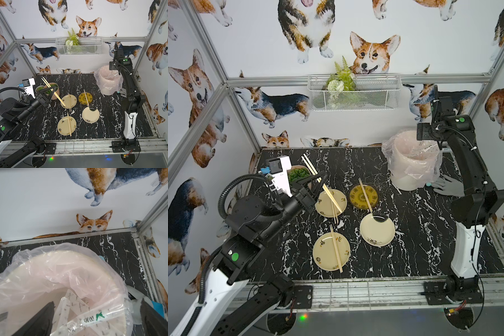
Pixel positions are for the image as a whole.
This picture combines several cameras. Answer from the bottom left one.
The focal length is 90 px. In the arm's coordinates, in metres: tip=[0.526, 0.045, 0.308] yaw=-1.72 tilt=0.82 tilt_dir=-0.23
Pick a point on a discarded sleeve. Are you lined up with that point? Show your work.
Discarded sleeve: at (94, 319)
Spot straight below the gripper: (94, 300)
Offset right in the image ≈ 0.000 m
Offset up in the image ≈ -0.024 m
Image right, in the arm's axes = (cos(yaw), sin(yaw)) = (cos(-1.72), sin(-1.72)) = (-0.149, -0.989)
Image up, in the arm's axes = (-sin(yaw), cos(yaw)) = (0.989, -0.149)
Move = offset right × image right + offset up × image up = 0.000 × (-0.149, -0.989) + (-0.024) × (0.989, -0.149) = (-0.024, 0.004) m
Goal = tip + move = (0.526, 0.045) + (-0.024, 0.004) = (0.502, 0.049) m
Distance to move = √((-0.024)² + 0.004²) = 0.024 m
Lined up (within 0.02 m)? 0.024 ≥ 0.02, so no
